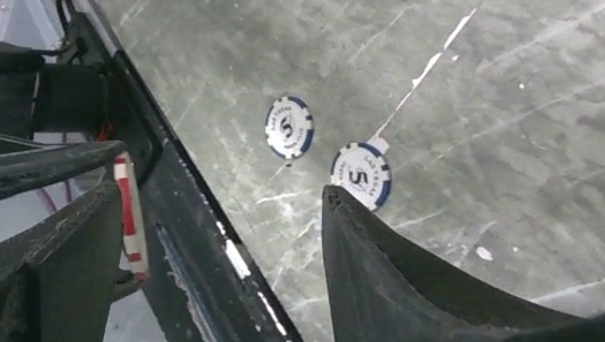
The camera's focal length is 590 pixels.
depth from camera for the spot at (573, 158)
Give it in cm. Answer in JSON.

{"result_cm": 26.7}

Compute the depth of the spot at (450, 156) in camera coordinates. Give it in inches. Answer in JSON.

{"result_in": 12.0}

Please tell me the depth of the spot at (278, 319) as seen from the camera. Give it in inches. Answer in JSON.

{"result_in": 15.5}

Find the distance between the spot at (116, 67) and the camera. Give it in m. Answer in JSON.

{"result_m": 0.511}

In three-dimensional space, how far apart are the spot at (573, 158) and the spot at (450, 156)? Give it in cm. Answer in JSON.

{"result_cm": 5.8}

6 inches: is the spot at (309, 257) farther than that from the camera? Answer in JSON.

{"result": true}

